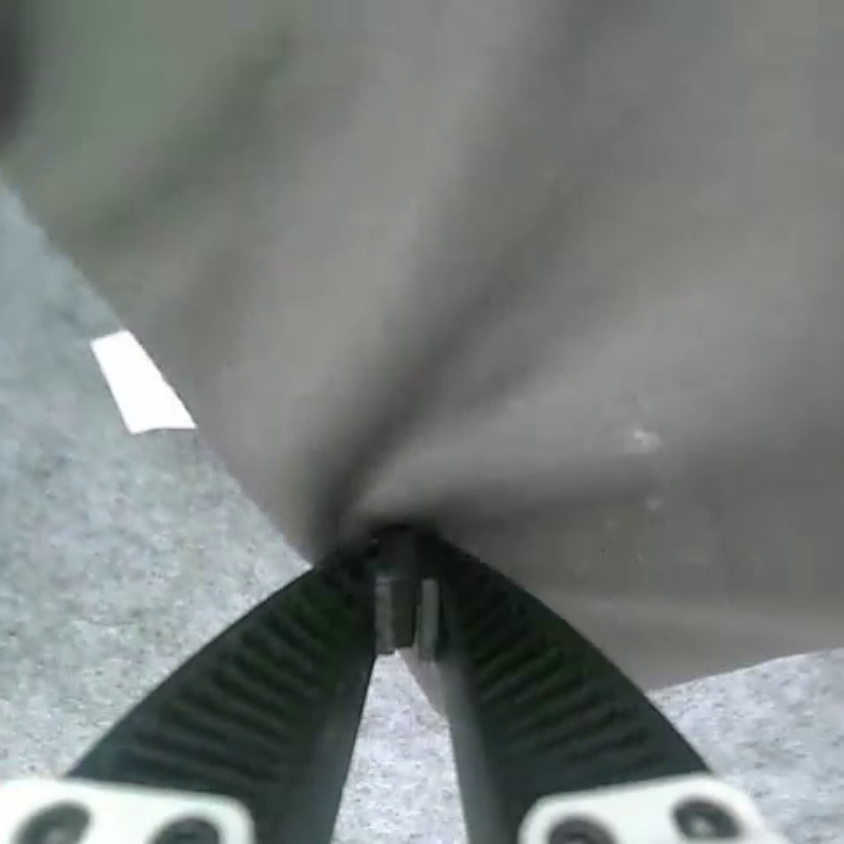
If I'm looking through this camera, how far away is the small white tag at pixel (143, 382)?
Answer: About 12.4 cm
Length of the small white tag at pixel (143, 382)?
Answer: About 1.8 cm
